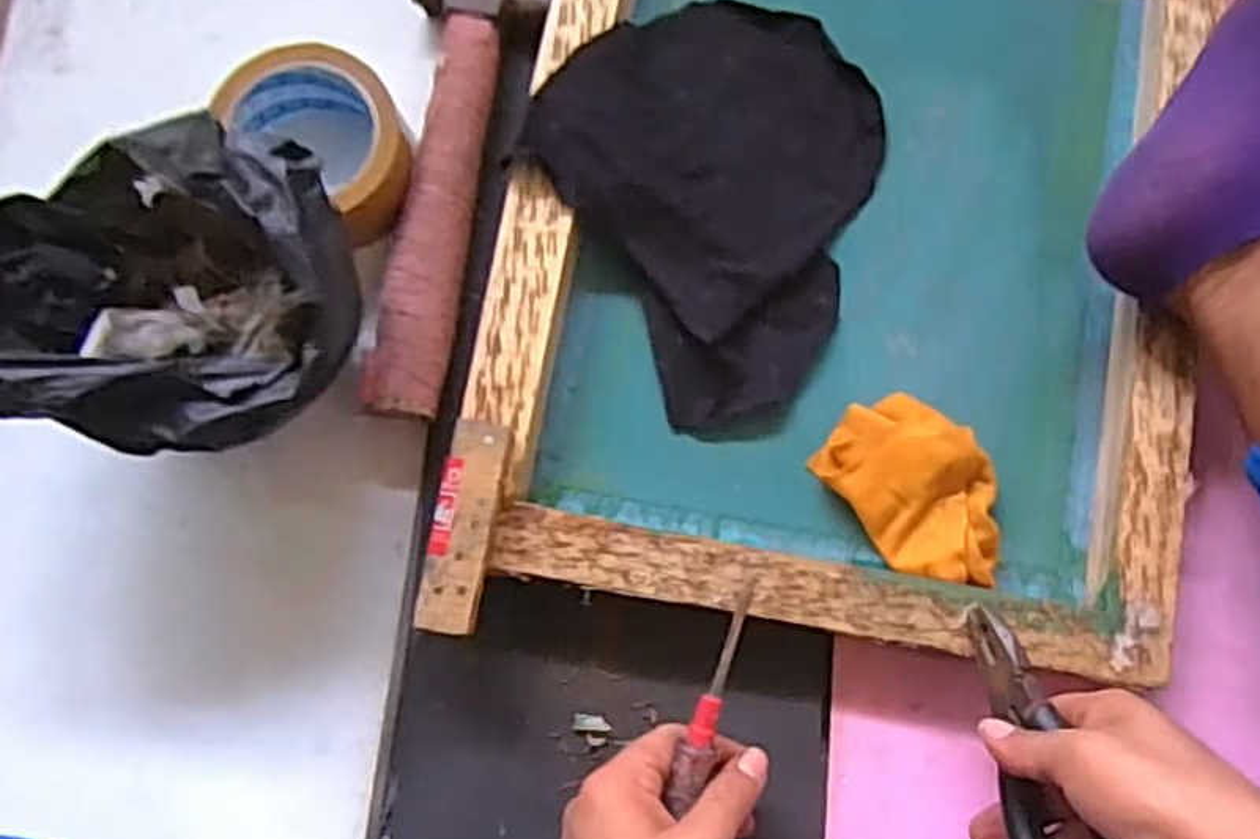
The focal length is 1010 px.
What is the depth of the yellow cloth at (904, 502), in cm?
54.9
